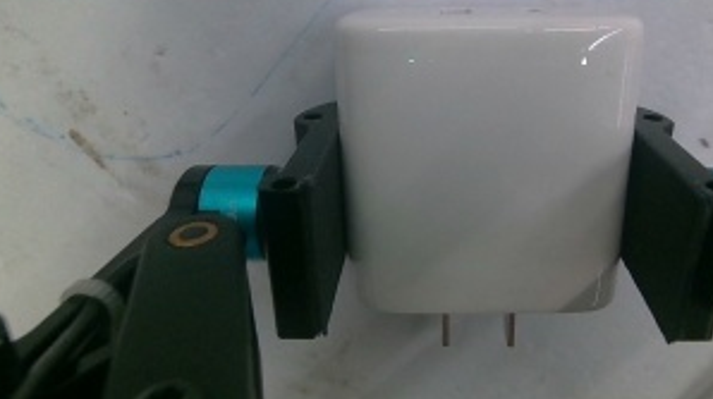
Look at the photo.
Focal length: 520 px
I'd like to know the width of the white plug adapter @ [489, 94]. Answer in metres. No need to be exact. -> 0.04
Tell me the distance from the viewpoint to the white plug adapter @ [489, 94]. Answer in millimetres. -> 69
